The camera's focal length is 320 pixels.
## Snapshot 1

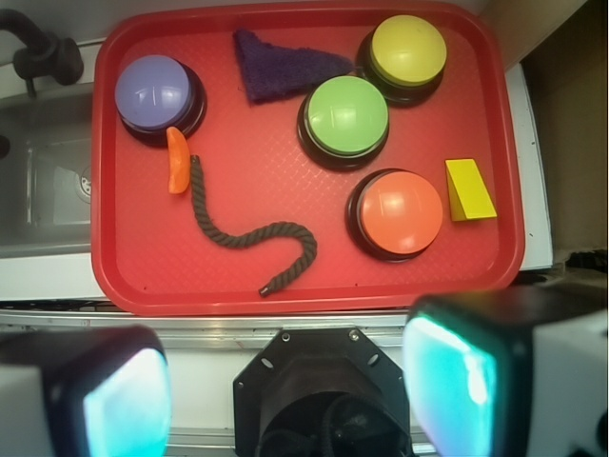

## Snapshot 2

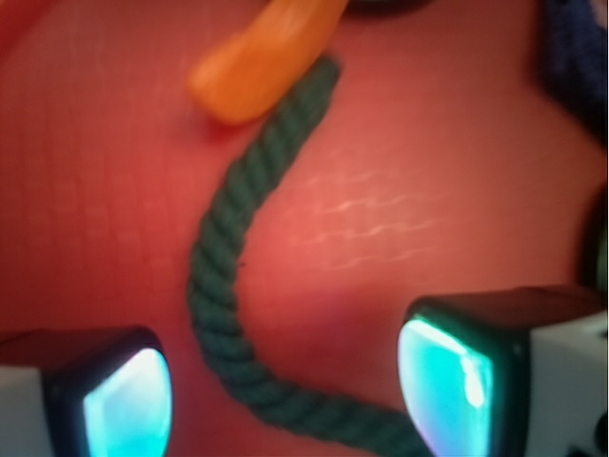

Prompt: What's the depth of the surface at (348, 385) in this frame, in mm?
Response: 84 mm

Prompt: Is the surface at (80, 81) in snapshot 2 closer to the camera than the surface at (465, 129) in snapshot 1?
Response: yes

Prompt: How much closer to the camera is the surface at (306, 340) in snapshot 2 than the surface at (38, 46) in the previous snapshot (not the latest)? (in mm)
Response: 181 mm

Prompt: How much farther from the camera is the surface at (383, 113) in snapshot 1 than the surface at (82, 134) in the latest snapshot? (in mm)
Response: 186 mm

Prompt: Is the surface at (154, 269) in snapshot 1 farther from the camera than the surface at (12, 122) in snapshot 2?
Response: yes

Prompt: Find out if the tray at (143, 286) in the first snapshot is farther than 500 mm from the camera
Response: no

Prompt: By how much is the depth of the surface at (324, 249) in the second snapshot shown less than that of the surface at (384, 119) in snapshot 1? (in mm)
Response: 183 mm

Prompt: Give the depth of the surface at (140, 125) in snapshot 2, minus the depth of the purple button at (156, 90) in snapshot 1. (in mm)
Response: -189 mm

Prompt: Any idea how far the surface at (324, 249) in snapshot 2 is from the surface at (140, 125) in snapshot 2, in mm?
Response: 61 mm

